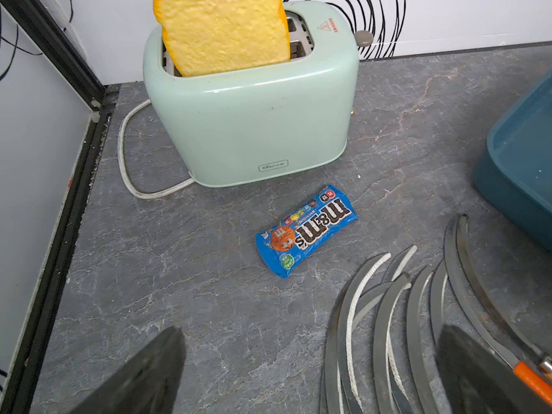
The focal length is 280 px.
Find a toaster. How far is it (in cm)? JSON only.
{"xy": [258, 123], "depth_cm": 29.0}
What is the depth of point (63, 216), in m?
0.412
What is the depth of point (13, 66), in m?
0.373
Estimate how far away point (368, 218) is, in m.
0.367
